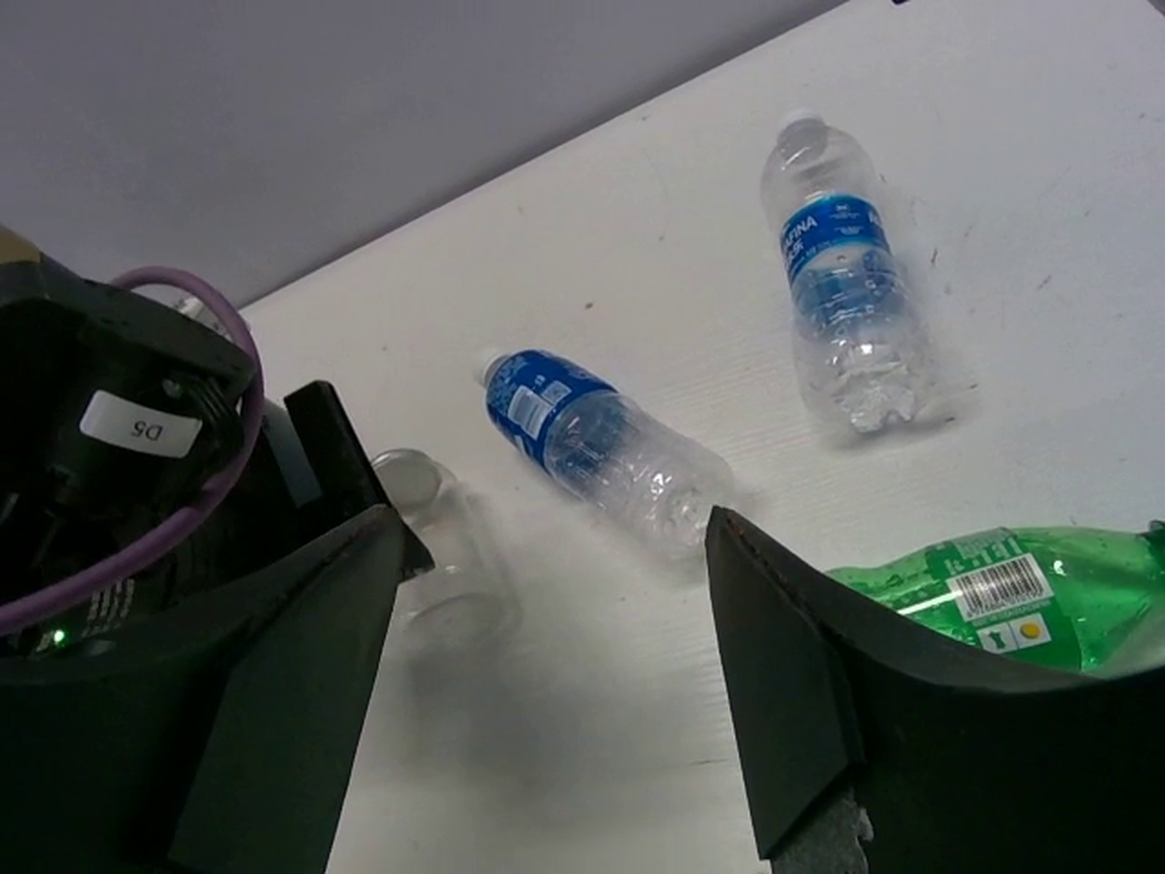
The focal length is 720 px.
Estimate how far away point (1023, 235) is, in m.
0.39
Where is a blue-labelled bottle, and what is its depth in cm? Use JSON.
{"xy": [585, 432], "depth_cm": 40.0}
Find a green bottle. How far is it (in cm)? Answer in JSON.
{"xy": [1045, 596], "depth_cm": 25.1}
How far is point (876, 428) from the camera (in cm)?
37.4
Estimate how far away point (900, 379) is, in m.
0.34
